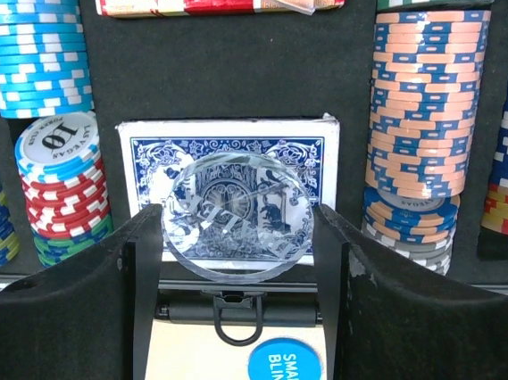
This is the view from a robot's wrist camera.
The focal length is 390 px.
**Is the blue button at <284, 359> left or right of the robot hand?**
right

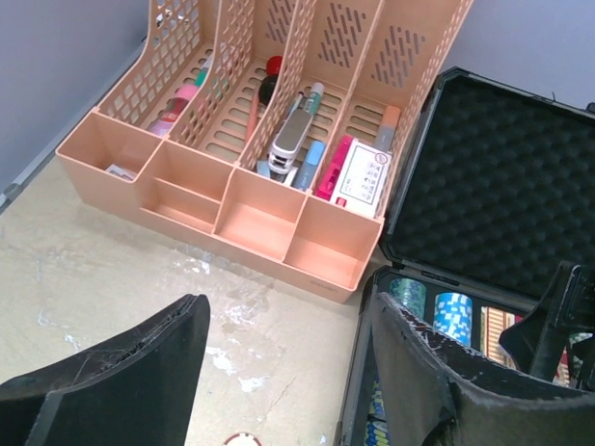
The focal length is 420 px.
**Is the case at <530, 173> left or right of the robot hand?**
right

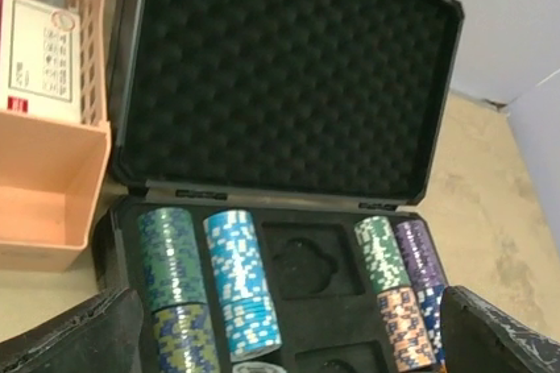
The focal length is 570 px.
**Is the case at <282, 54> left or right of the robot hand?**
left

